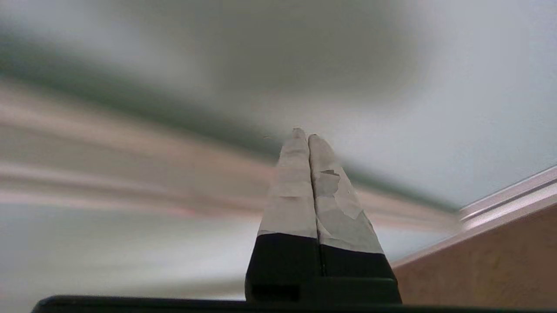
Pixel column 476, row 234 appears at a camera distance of 65.2 cm.
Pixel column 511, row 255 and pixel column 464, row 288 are 12.3 cm apart.
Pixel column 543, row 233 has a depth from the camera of 58.5 cm.
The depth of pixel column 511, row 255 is 60.5 cm.
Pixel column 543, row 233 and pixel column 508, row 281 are 12.6 cm apart.
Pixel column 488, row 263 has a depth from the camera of 62.4 cm.
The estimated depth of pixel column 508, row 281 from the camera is 59.4 cm.
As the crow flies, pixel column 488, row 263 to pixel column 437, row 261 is 10.3 cm.
